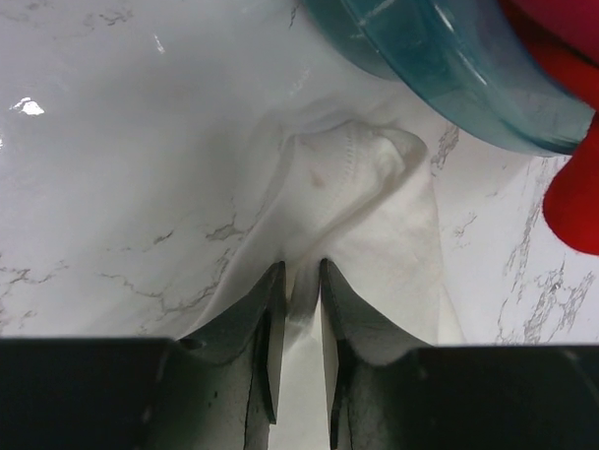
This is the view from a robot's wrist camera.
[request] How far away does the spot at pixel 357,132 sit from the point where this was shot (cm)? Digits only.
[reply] 15.8
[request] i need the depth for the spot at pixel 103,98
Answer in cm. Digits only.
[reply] 11.6
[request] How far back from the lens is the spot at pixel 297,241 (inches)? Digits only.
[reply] 6.2
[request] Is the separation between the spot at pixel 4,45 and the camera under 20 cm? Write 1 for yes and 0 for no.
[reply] 1
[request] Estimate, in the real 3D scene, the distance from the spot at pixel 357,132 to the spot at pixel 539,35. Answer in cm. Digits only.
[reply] 8.0
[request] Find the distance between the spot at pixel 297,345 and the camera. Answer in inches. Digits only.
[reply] 6.6
